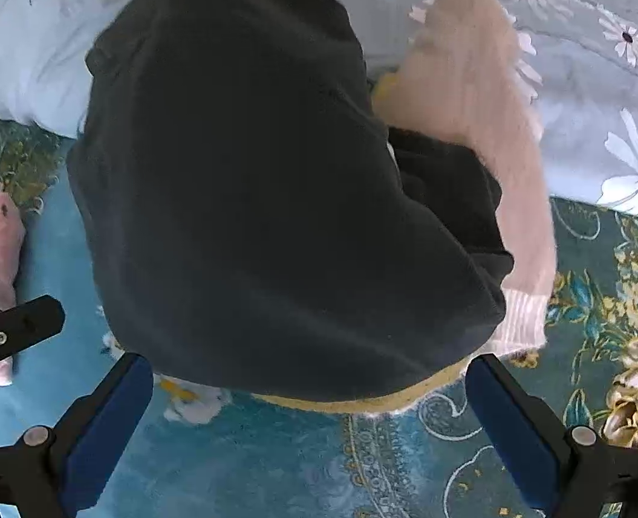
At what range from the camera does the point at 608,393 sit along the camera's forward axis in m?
0.30

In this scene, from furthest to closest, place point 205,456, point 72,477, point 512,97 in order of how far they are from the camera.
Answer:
point 205,456 > point 512,97 > point 72,477

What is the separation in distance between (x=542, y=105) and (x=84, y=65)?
23.36 inches

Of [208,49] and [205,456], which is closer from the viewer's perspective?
[208,49]

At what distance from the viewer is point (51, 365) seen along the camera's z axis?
338 mm

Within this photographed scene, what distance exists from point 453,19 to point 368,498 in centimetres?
44.2

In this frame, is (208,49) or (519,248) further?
(519,248)

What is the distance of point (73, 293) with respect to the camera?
0.37 m

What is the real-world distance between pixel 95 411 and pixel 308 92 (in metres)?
0.17

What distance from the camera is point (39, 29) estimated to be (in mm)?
353

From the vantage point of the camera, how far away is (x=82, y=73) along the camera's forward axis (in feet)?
1.28

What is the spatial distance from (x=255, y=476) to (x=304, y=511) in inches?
2.34

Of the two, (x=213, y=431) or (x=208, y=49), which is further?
(x=213, y=431)

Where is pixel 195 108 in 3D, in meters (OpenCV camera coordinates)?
(-0.067, -0.082, 0.183)

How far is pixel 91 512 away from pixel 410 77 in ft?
1.80

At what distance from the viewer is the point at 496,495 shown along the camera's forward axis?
28.3cm

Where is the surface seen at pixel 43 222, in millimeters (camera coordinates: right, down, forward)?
(-383, -48, 411)

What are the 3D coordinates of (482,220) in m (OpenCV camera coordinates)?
(0.119, -0.027, 0.249)

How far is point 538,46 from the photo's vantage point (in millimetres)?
387

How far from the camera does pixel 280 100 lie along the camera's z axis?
7.11 inches

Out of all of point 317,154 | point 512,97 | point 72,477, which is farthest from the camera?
point 512,97

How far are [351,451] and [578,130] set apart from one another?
17.18 inches

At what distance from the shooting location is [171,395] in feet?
1.12
